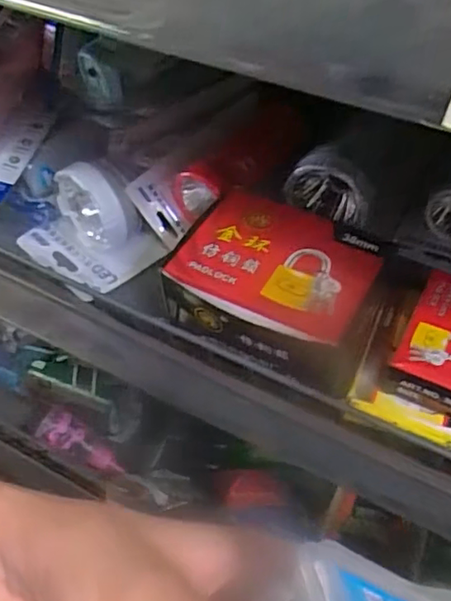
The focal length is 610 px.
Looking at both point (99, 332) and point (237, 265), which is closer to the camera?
point (237, 265)

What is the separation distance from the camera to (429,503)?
14.05 inches

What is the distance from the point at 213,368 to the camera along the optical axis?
15.23 inches

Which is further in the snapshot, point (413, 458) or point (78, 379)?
point (78, 379)

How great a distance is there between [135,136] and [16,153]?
0.311 feet

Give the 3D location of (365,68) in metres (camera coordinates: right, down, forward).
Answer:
(0.040, -0.066, 0.181)

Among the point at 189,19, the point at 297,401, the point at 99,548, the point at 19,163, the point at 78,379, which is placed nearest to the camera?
the point at 99,548

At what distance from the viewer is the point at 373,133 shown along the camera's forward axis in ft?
1.380

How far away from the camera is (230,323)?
13.59 inches

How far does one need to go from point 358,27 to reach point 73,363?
0.512 metres

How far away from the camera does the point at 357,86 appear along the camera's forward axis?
181 mm

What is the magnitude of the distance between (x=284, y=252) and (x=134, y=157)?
15.2 centimetres

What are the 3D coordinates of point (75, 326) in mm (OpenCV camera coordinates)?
(-108, 19, 442)

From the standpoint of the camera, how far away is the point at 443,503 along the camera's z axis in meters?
0.351

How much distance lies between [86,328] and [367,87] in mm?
302

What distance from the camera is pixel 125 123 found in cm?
45.2

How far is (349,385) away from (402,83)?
0.202 m

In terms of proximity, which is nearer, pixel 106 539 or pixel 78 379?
pixel 106 539

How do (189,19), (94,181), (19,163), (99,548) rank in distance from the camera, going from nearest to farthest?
1. (99,548)
2. (189,19)
3. (94,181)
4. (19,163)

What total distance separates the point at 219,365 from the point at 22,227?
0.212 m

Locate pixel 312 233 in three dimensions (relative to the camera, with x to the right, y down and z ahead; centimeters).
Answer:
(5.3, -4.0, 37.0)

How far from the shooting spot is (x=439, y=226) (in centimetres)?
44.1

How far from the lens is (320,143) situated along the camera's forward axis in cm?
43.3
